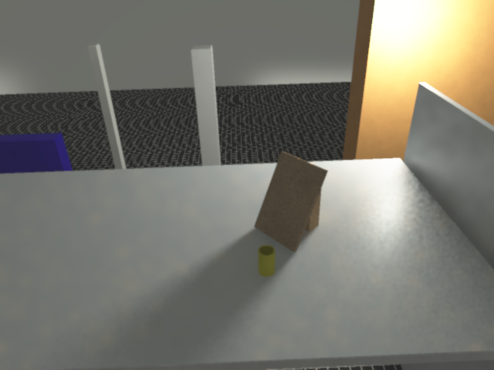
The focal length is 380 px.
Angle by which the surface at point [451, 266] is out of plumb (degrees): 90
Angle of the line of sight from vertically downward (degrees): 60
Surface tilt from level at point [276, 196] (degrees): 62
